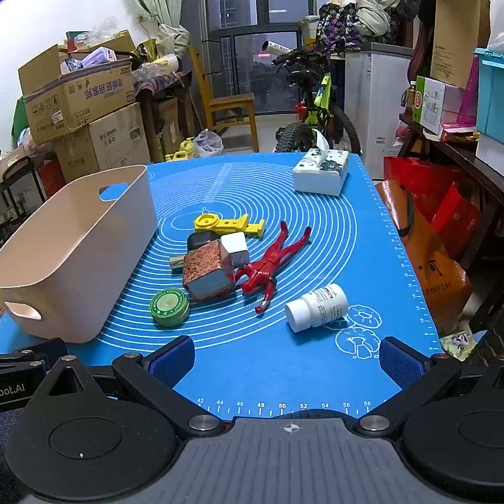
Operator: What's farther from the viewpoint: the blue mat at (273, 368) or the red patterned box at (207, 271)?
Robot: The red patterned box.
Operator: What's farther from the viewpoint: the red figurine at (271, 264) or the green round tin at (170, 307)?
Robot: The red figurine.
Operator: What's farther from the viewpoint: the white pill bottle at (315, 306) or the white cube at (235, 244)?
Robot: The white cube.
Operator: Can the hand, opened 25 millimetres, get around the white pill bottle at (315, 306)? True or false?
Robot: False.
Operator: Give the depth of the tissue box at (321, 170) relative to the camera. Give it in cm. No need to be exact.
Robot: 51 centimetres.
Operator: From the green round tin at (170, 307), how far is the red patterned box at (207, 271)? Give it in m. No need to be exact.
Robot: 0.06 metres.
